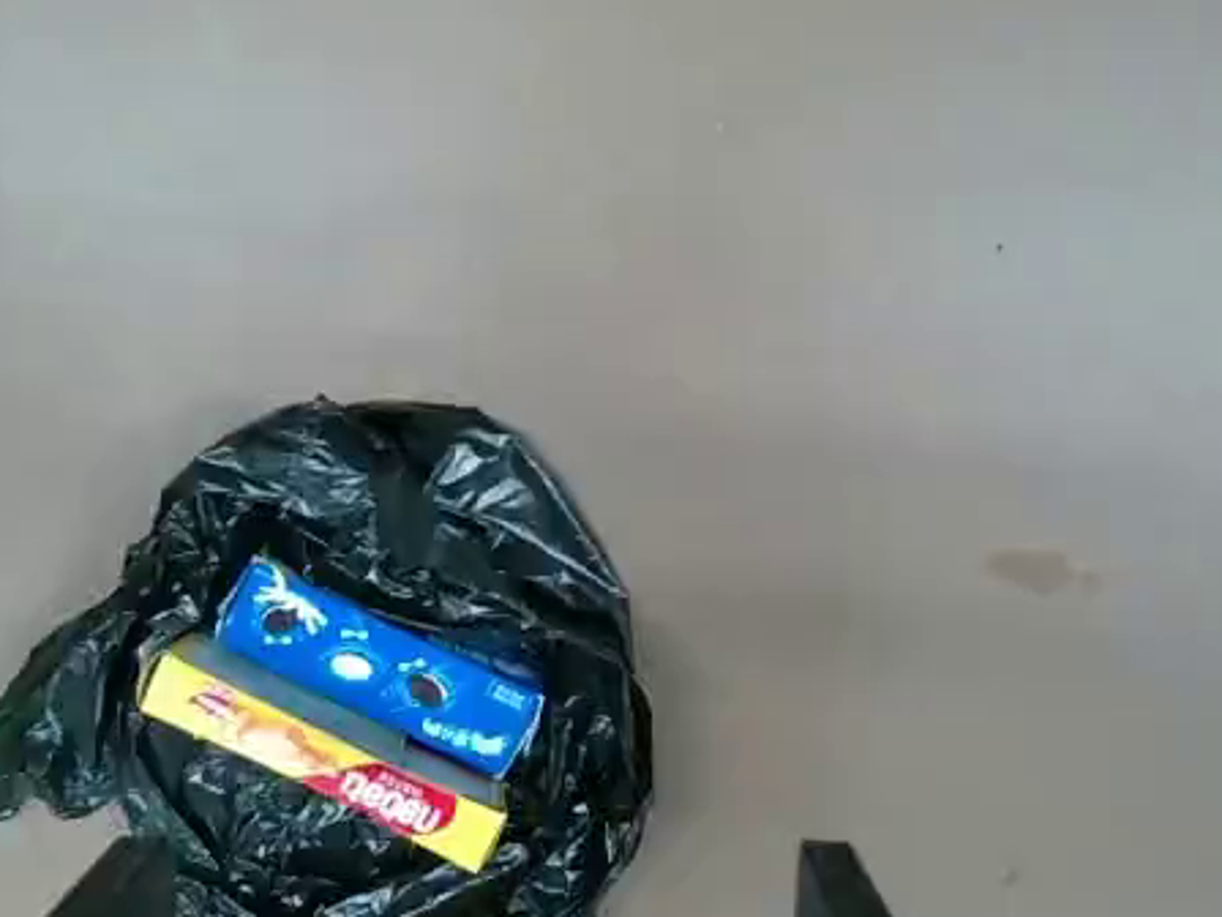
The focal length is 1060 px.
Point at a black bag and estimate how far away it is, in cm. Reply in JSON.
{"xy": [418, 511], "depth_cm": 51.8}
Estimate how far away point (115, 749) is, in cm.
63.7
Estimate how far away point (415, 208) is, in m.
0.584
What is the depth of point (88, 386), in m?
0.600
